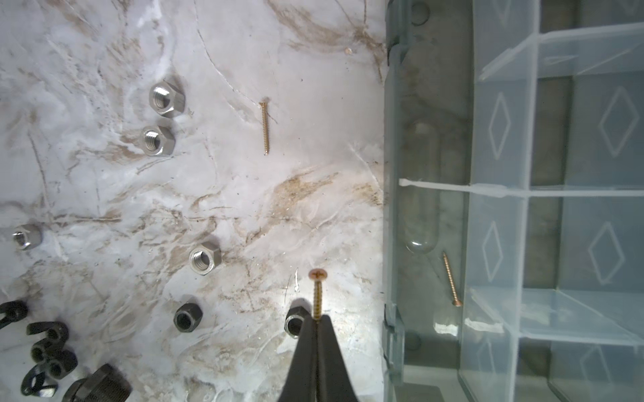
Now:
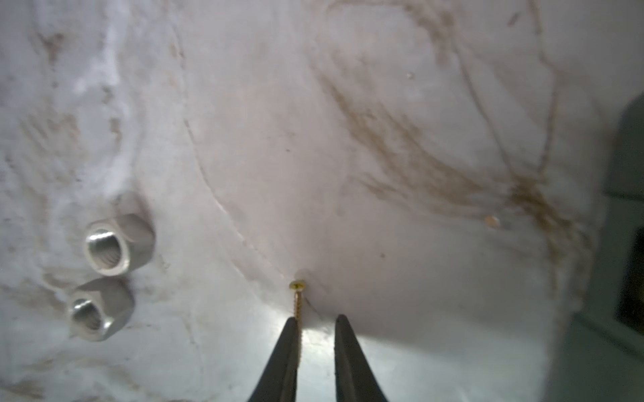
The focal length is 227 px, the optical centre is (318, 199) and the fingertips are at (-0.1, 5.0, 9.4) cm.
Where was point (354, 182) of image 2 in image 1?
[283, 45]
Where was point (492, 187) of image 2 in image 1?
[345, 34]
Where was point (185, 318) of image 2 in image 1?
[205, 142]
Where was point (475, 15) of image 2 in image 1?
out of view
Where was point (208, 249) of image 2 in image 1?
[214, 98]
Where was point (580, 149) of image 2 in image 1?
[378, 8]
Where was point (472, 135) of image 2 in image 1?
[333, 11]
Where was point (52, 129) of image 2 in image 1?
[125, 49]
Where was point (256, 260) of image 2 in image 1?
[240, 98]
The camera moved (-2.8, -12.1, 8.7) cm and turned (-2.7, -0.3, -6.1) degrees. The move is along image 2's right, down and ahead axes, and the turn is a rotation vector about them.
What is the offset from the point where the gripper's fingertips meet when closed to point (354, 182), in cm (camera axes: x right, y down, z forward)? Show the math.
In image 1: (283, 45)
Lens distortion: small, but non-square pixels can throw off triangulation
Depth ≈ 9.0 cm
Right of the camera = (x - centre x) × depth / focal length = (354 - 318) × 9.0 / 227 = 1.4 cm
Down from the camera = (y - centre y) × depth / focal length = (182 - 199) × 9.0 / 227 = -0.7 cm
Offset = (right, down, depth) - fingertips = (1.4, -0.7, 9.0) - (-0.1, 5.0, 9.4) = (1.5, -5.7, -0.4) cm
Would closing now pinch that exact spot? no
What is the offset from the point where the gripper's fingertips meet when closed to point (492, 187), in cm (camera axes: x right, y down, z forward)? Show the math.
In image 1: (345, 34)
Lens distortion: small, but non-square pixels can throw off triangulation
Depth ≈ 8.3 cm
Right of the camera = (x - centre x) × depth / focal length = (492 - 318) × 8.3 / 227 = 6.4 cm
Down from the camera = (y - centre y) × depth / focal length = (187 - 199) × 8.3 / 227 = -0.4 cm
Offset = (right, down, depth) - fingertips = (6.4, -0.4, 8.3) - (-0.1, 5.0, 9.4) = (6.5, -5.4, -1.1) cm
Would closing now pinch that exact spot? no
